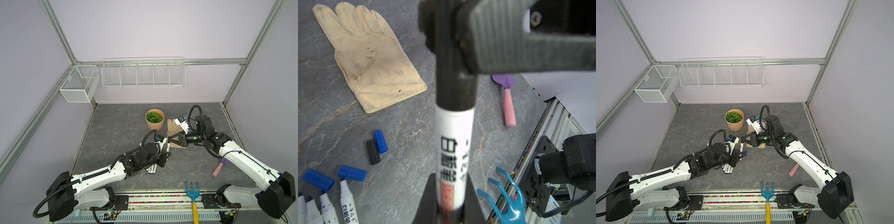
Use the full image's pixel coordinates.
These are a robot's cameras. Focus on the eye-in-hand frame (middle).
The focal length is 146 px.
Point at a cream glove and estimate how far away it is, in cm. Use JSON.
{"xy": [370, 57], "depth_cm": 29.4}
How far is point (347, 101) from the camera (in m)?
0.250
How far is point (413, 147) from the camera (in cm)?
26.3
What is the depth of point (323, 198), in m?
0.182
